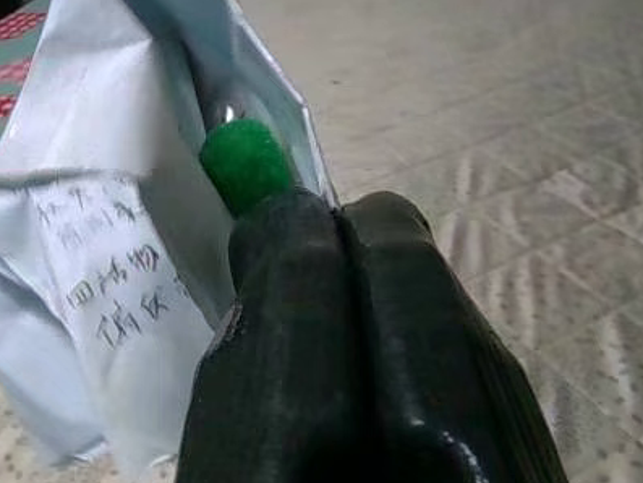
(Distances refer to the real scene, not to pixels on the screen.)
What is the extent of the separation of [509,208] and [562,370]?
0.212 meters

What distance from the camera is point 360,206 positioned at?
0.107 meters

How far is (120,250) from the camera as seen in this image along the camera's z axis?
10.1 centimetres

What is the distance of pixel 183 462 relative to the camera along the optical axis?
6.3 cm

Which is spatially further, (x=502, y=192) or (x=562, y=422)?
(x=502, y=192)

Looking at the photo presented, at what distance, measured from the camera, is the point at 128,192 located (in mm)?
98

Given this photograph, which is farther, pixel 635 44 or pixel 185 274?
pixel 635 44

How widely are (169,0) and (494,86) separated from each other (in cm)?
86.0

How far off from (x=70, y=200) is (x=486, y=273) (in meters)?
0.579

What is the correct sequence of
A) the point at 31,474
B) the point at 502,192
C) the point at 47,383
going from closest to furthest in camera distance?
the point at 47,383 < the point at 31,474 < the point at 502,192

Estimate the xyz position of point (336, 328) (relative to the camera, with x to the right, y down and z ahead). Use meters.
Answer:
(0.001, 0.008, 0.066)

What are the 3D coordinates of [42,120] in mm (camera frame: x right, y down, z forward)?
(-49, -21, 113)

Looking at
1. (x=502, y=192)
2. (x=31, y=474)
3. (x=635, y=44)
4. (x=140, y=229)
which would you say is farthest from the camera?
(x=635, y=44)

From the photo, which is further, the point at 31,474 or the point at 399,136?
the point at 399,136

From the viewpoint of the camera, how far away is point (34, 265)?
11.7cm

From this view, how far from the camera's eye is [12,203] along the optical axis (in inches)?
4.56

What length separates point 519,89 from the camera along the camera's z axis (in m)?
0.906

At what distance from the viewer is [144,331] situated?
3.95 inches

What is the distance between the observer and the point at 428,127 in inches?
33.58

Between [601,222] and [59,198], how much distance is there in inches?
26.29

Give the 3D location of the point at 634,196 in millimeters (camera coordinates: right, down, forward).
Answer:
(328, -48, 718)

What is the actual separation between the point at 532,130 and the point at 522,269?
0.257 m

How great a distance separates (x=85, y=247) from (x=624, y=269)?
2.041 ft
